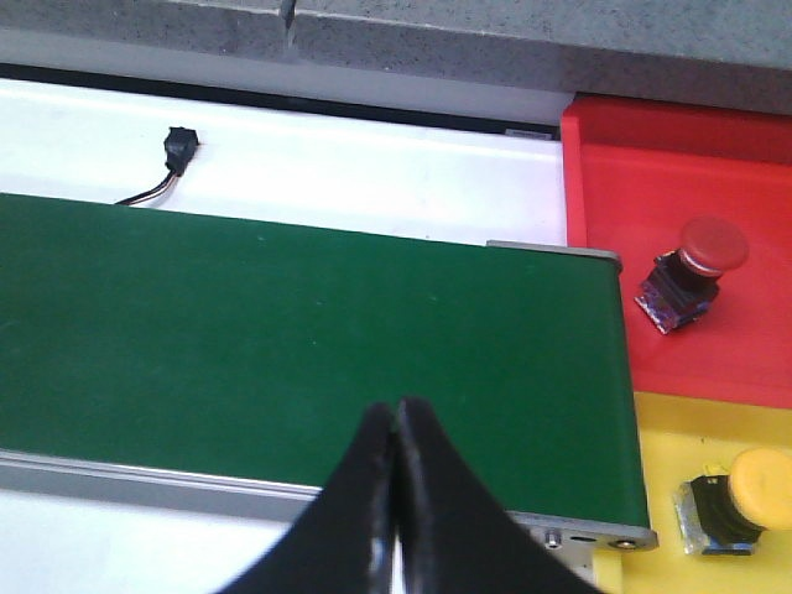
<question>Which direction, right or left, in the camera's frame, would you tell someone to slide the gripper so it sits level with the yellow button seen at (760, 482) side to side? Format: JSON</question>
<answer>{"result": "right"}</answer>
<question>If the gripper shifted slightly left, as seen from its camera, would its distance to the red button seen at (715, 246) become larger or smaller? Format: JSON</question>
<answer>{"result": "larger"}</answer>
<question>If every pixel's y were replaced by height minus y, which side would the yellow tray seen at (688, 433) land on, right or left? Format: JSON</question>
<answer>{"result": "right"}</answer>
